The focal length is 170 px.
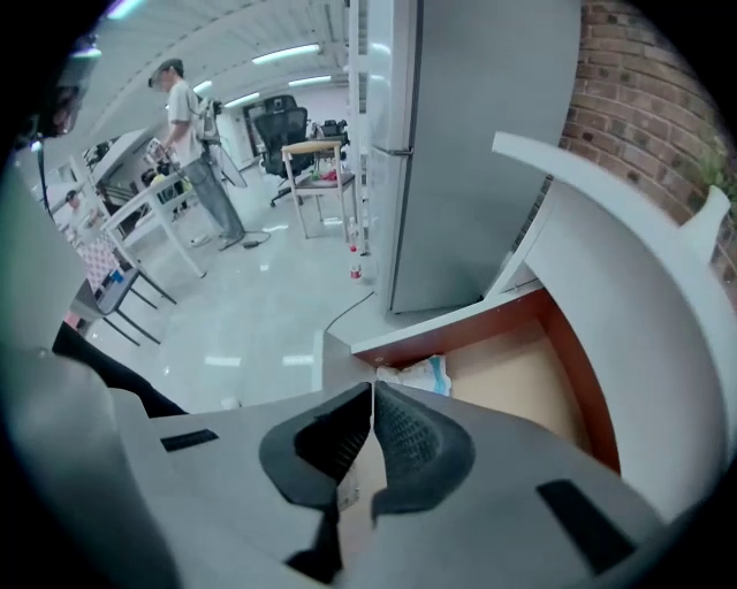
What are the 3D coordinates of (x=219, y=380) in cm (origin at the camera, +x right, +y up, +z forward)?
(-79.8, -45.3, 70.2)

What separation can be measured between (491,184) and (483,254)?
0.32m

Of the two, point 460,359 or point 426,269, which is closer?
point 460,359

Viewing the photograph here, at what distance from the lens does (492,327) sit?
0.24m

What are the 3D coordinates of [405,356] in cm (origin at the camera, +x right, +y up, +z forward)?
(5.9, -10.0, 27.4)

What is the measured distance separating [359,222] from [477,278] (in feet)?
2.67

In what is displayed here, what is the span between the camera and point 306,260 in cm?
127.6

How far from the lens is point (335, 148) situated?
864mm

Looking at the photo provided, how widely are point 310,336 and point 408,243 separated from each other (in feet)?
2.21

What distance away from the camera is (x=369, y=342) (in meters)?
0.24

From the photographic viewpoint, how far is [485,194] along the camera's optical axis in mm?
462

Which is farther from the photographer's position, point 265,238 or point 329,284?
point 265,238

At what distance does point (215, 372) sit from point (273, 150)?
2.20 m

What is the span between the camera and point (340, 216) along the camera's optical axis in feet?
5.64

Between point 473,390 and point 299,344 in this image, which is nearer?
point 473,390

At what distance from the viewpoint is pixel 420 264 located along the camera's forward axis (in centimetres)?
67.5

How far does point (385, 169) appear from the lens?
1.404 ft

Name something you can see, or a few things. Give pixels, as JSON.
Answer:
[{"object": "person", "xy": [183, 128]}]
